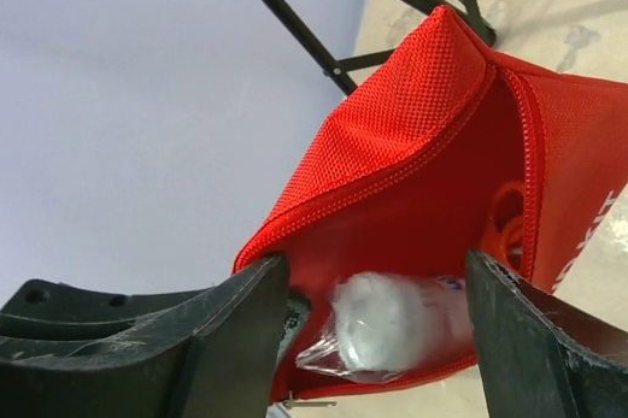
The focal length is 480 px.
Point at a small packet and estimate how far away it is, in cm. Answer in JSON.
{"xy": [391, 327], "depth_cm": 15.5}
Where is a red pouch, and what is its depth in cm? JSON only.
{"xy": [415, 166], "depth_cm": 13.1}
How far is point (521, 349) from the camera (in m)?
0.090
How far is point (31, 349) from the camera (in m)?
0.168
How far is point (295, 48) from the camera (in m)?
0.682
